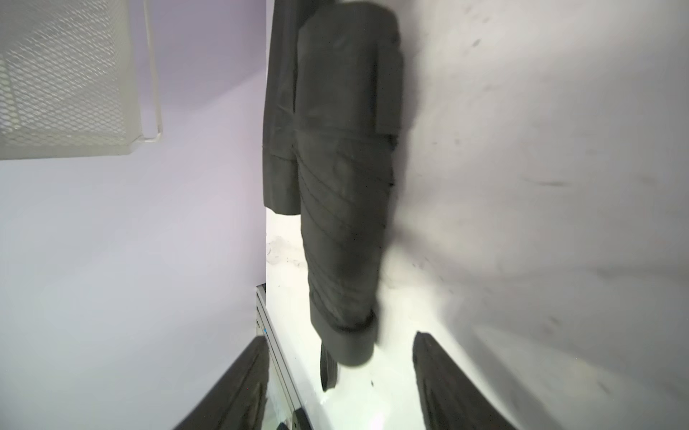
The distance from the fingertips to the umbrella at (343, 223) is two inches.
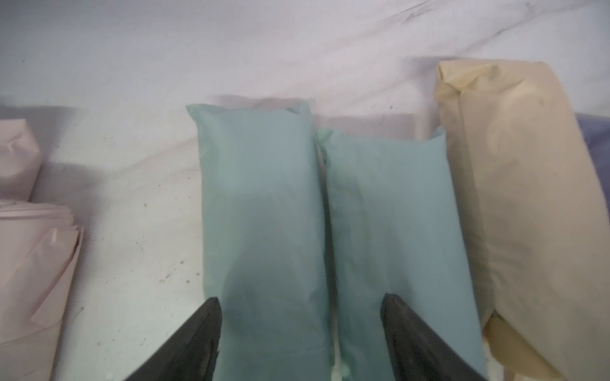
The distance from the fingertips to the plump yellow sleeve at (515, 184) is five inches.
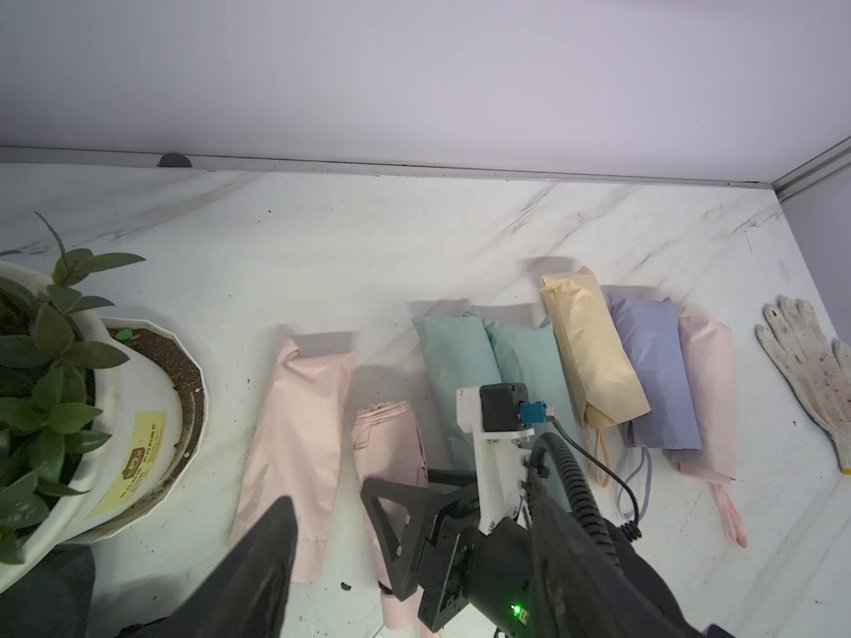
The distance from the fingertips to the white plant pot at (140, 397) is nine inches.
